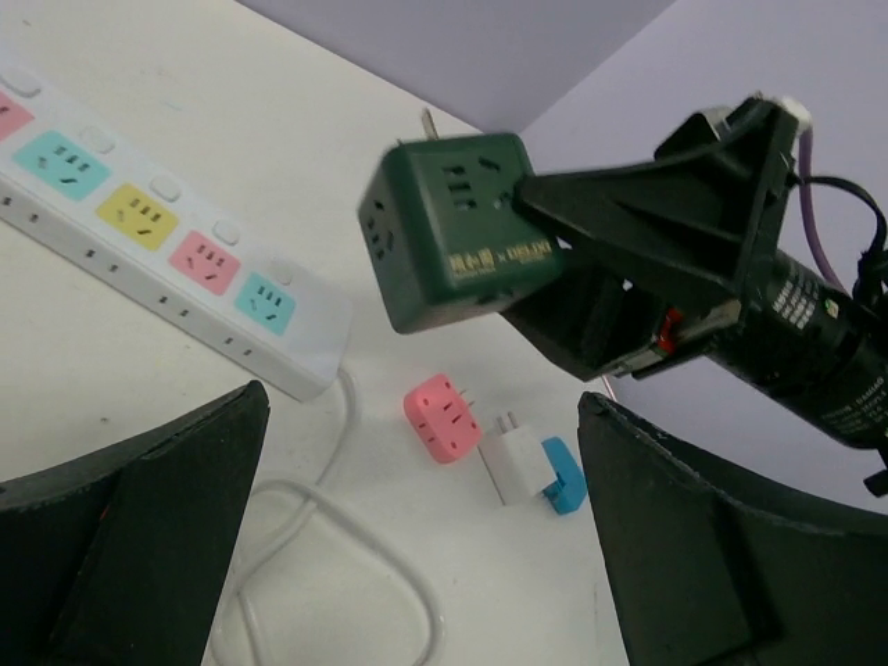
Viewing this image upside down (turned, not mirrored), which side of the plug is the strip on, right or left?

right

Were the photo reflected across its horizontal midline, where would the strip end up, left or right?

left

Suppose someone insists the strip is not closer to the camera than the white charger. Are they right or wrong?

wrong

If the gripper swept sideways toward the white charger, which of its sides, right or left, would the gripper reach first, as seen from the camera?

left

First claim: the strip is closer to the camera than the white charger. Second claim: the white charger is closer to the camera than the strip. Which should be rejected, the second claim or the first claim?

the second claim

